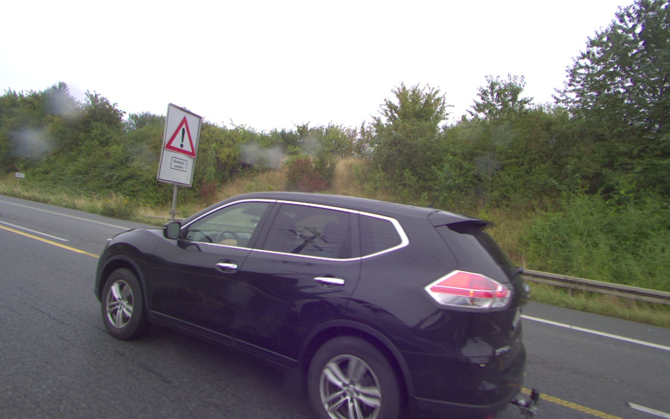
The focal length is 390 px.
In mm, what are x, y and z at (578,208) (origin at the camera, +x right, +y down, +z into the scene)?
(9402, -43, 14856)

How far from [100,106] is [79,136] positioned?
3.84 metres

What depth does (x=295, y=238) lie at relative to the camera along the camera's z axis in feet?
10.0

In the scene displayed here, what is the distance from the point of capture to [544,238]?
14.5 m

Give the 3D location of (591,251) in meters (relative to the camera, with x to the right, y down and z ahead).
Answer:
(8.06, 1.26, 12.03)

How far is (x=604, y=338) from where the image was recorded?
22.6 feet

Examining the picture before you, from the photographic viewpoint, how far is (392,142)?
2165 cm

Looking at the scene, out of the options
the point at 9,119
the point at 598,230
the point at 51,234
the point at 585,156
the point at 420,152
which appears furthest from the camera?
the point at 9,119

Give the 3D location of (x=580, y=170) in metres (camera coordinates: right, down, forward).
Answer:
(10.64, -1.63, 16.69)

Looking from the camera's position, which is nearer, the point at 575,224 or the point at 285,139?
the point at 575,224

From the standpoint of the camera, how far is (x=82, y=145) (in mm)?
37217

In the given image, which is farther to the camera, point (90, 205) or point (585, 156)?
point (90, 205)

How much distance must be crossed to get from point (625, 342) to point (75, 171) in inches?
1478

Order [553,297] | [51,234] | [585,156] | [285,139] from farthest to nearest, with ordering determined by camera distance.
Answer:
[285,139], [585,156], [51,234], [553,297]

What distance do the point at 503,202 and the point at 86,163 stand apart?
33168 millimetres

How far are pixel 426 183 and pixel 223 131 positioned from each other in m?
17.7

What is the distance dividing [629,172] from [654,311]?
8194mm

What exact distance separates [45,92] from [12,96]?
41.3 ft

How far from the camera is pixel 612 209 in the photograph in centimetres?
1462

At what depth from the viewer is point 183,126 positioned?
35.2ft

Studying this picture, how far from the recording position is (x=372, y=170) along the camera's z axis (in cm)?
2444

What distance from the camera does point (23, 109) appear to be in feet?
157
